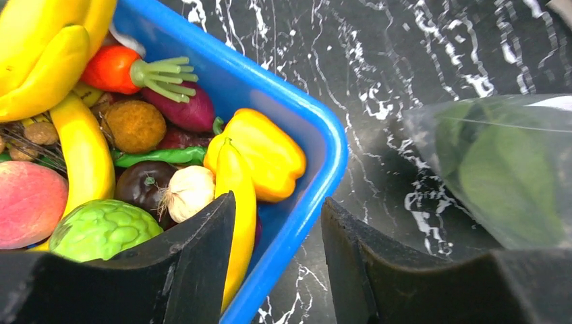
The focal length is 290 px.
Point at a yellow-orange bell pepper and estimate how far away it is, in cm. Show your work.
Pixel: (270, 152)
Opposite edges: (221, 133), (297, 178)
Apparent size = √((297 - 221)² + (178 - 133)²) = 88 px
True size ≈ 7.6 cm
Distance = focal length × true size / apparent size = 290 × 7.6 / 88 = 25.0 cm
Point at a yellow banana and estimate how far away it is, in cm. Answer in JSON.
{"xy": [82, 138], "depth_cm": 24.6}
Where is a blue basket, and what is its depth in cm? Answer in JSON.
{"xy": [241, 86], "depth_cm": 23.3}
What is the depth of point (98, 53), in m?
0.240
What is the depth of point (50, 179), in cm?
24.2
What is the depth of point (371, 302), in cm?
6.3
